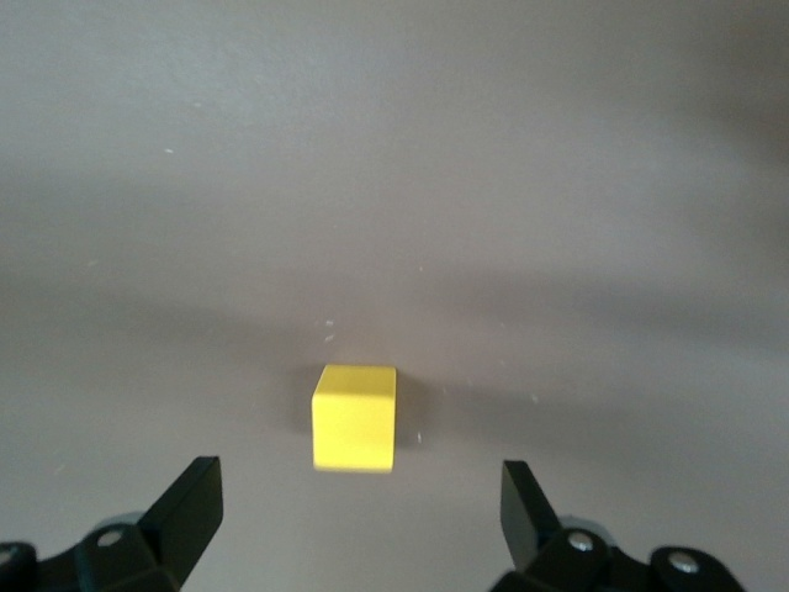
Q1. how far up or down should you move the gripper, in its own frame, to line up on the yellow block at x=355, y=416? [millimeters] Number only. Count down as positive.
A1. 24

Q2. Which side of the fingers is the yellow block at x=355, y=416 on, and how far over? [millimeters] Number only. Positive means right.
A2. -13

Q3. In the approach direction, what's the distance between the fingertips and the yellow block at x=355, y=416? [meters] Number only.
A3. 0.118

